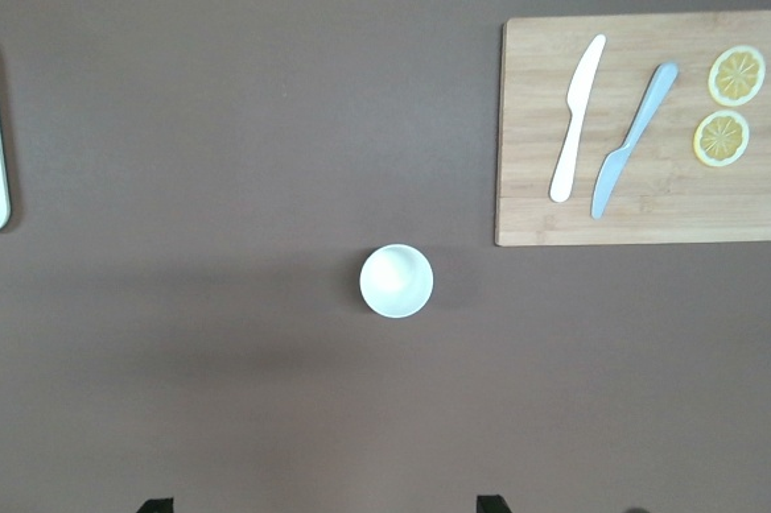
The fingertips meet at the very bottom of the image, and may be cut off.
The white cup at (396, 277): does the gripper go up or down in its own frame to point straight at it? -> Move up.
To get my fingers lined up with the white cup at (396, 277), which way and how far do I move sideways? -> Around 5.8 centimeters right.
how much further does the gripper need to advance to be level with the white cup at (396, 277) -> Around 43.5 centimeters forward.
